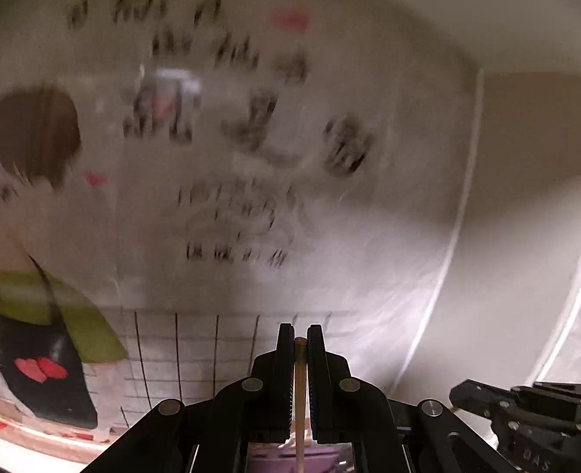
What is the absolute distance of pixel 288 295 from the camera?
10.43 inches

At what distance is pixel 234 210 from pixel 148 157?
0.282 feet

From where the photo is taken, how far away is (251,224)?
0.232m

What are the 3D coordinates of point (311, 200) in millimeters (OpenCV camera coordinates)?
(19, -33, 245)

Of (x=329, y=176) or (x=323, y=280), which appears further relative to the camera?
(x=323, y=280)

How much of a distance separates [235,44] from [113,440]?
49.5 centimetres

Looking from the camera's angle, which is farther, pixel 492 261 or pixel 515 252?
pixel 492 261

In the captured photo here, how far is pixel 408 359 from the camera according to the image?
37.9cm

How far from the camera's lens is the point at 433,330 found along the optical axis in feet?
1.140

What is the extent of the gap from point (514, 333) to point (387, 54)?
350 millimetres

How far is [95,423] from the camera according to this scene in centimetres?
21.9

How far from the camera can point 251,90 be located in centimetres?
19.9

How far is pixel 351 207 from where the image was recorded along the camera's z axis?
26.1cm

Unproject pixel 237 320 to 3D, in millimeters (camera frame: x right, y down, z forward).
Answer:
(-53, 81, 252)

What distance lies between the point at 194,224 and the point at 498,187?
358mm

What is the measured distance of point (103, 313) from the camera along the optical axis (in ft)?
0.660
